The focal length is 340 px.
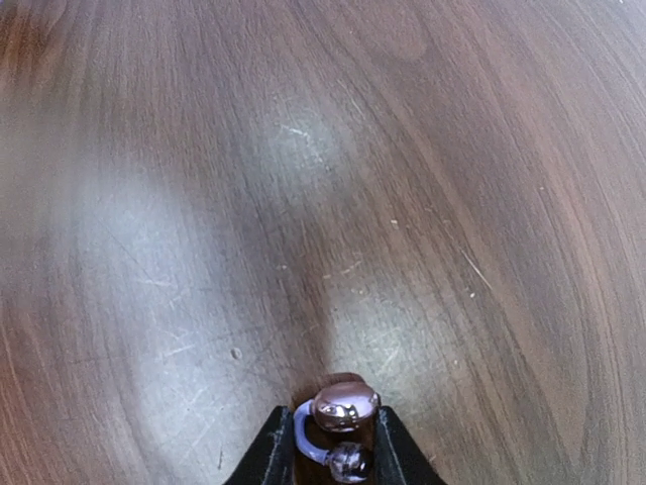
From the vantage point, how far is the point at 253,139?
4.63 inches

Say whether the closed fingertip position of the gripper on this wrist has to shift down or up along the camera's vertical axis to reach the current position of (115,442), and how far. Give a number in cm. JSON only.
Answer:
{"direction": "down", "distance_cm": 1.9}

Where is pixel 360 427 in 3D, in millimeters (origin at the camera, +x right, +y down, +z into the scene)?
(10, 58, 95)

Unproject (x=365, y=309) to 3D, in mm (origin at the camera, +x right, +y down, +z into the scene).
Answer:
(12, 22, 105)

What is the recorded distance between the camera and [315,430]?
94mm

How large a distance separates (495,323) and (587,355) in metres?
0.047

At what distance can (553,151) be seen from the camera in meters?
0.118

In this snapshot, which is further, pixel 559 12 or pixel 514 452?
pixel 559 12

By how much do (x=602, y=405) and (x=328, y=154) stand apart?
14.8cm

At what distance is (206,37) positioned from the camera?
0.424ft

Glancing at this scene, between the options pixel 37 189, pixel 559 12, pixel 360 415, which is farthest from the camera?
pixel 559 12

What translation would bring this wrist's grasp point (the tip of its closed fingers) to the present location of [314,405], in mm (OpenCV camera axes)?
(-6, -6, 0)

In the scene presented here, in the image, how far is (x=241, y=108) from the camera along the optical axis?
121mm

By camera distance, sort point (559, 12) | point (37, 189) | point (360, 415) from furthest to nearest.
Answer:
point (559, 12) → point (37, 189) → point (360, 415)

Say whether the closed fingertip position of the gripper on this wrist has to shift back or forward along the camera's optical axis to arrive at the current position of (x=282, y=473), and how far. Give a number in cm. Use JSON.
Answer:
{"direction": "back", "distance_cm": 1.8}

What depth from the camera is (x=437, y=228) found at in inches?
4.37

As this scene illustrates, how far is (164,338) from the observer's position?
4.04 inches

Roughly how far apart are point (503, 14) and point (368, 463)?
0.677 feet

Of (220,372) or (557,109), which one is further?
(557,109)

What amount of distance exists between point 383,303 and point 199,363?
0.205 feet

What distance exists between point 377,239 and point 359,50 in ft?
0.265

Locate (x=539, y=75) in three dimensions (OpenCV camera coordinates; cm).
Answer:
(10.0, -7.8, 12.7)

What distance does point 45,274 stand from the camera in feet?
0.349

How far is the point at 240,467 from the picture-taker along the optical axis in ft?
0.201

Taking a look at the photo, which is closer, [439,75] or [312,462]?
[312,462]

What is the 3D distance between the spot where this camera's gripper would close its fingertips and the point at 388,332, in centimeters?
3.3

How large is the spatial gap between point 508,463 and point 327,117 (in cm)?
14.3
